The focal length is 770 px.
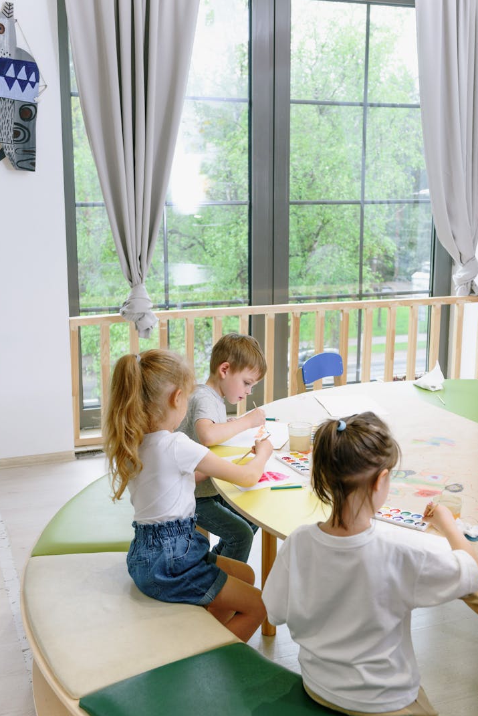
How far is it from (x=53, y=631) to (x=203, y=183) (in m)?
2.89

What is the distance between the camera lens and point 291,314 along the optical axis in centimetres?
430

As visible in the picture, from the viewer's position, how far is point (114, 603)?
1.82 metres

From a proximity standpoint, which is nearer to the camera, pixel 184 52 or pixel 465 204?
pixel 184 52

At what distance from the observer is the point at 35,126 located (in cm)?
353

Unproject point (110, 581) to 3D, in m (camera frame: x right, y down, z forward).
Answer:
(-0.32, 0.56, 1.93)

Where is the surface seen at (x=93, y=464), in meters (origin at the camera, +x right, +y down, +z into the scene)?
(-0.72, 0.53, 3.84)

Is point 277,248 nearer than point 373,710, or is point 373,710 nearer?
point 373,710

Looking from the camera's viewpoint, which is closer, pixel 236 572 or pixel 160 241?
pixel 236 572

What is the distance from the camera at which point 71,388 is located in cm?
385

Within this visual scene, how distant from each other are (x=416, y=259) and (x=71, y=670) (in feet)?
12.0

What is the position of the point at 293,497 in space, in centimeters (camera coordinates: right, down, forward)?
(13, 33, 180)

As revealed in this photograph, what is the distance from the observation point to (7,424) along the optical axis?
374 cm

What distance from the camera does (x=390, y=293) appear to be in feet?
15.2

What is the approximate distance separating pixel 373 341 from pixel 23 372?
6.72 feet

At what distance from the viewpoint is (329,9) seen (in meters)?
4.21

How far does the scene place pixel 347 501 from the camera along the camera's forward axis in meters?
1.35

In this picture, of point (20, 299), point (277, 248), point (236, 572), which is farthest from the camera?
point (277, 248)

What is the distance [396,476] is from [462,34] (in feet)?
10.4

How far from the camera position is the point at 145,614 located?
69.4 inches

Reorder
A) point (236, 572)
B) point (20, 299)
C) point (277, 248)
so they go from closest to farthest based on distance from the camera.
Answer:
point (236, 572) < point (20, 299) < point (277, 248)

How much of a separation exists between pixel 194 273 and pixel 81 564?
7.92 feet

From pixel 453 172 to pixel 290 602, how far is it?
11.5 feet
